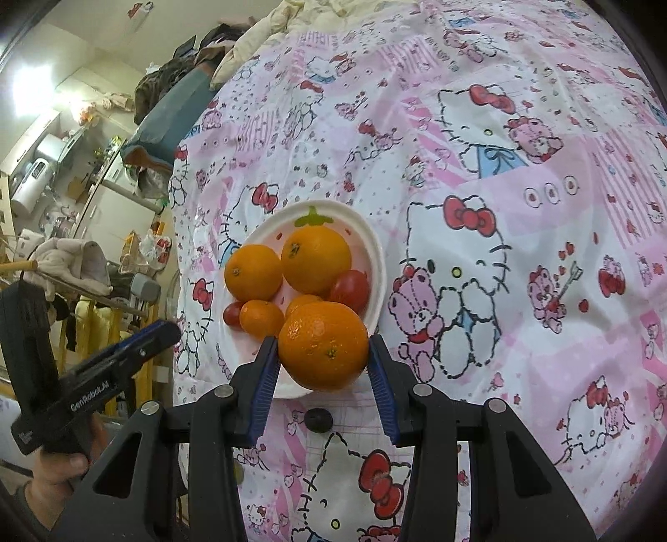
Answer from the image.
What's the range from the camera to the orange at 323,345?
about 10.3 centimeters

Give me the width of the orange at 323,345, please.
about 4.0 centimeters

